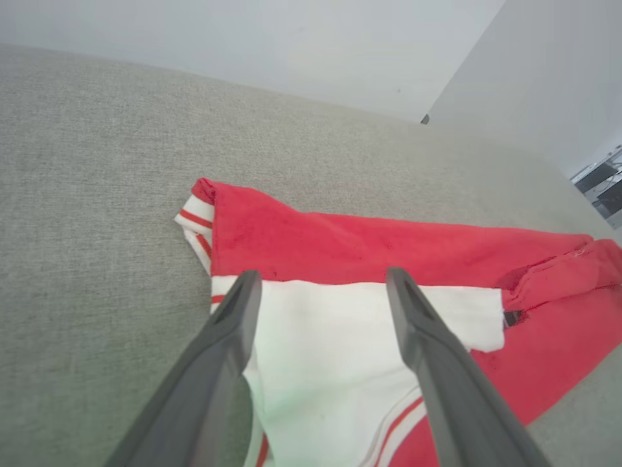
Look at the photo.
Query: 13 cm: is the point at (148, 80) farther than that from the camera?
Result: yes
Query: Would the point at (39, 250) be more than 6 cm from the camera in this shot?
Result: yes
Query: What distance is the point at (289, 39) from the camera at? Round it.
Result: Somewhere near 48 cm.
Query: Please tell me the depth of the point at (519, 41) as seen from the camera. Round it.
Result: Looks like 58 cm.
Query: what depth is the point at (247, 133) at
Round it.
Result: Looks like 26 cm.
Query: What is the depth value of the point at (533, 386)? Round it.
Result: Roughly 21 cm from the viewpoint.
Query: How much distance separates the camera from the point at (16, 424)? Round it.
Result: 12 cm or so.
